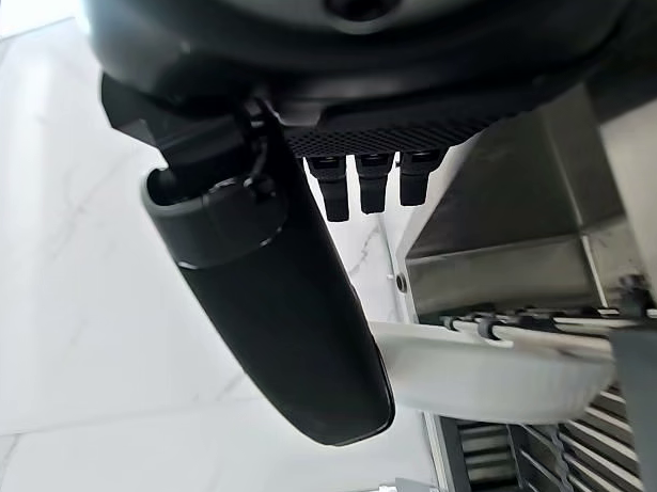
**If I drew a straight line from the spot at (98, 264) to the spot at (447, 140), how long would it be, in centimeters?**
Measured point to point, the spot at (98, 264) and the spot at (447, 140) are 65.3 centimeters apart.

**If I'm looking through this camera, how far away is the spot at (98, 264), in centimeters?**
Looking through the camera, the spot at (98, 264) is about 56.4 centimeters away.

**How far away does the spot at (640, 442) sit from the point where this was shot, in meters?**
From the viewpoint of this photo, the spot at (640, 442) is 0.064 meters away.

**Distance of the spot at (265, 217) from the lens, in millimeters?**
The z-distance from the camera to the spot at (265, 217) is 55 millimeters.

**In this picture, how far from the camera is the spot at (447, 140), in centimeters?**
In this image, the depth of the spot at (447, 140) is roughly 8.3 centimeters.

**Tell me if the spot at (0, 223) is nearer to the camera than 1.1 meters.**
Yes

